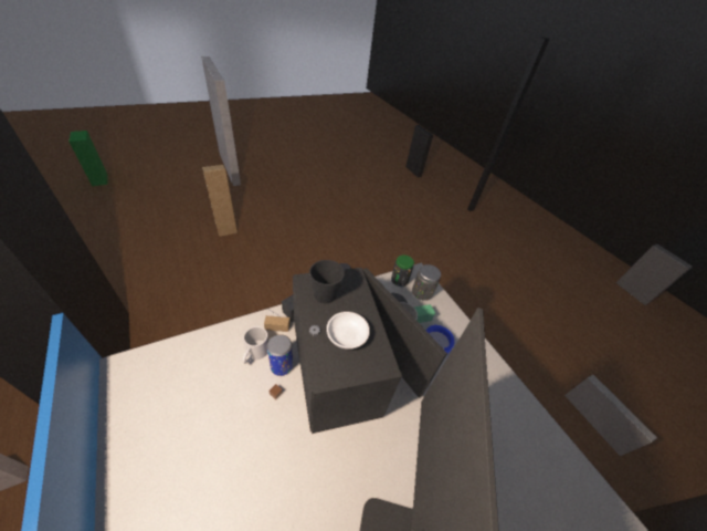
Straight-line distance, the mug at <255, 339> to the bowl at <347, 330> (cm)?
36.5 centimetres.

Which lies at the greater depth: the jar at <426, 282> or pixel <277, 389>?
The jar at <426, 282>.

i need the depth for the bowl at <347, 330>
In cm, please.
79.2 centimetres.

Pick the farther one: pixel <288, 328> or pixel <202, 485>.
Pixel <288, 328>.

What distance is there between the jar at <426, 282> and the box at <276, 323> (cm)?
52.2 centimetres.

